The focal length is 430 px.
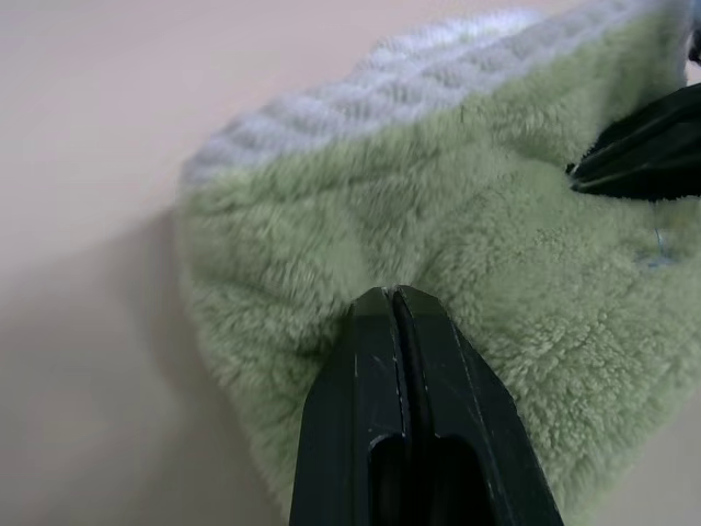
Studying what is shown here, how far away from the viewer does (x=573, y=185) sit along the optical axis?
0.393 feet

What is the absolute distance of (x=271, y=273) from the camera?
8.4 cm

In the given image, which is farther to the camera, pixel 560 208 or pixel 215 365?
pixel 560 208

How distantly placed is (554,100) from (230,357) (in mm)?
100

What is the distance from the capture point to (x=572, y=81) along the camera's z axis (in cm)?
11.2

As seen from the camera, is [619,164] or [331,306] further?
[619,164]

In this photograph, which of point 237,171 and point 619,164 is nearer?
point 237,171

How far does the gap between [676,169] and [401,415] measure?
10.5 cm

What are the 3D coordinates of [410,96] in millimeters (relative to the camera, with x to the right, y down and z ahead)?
(14, -39, 99)

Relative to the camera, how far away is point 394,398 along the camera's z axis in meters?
0.063

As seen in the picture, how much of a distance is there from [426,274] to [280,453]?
0.157 feet

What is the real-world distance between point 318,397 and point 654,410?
6.7 centimetres

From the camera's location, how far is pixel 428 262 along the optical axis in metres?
0.099

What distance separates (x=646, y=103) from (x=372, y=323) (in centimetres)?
11.6

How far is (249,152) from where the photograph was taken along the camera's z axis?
0.299 feet

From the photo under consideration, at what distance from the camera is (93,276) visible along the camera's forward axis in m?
0.110

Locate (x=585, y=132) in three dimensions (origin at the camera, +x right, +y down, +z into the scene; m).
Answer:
(0.065, -0.037, 0.119)

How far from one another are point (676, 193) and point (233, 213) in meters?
0.119

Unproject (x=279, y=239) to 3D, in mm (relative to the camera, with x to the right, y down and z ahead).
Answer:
(-14, -5, 85)

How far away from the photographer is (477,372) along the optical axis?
0.067m

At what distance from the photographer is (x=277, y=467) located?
8.1 cm
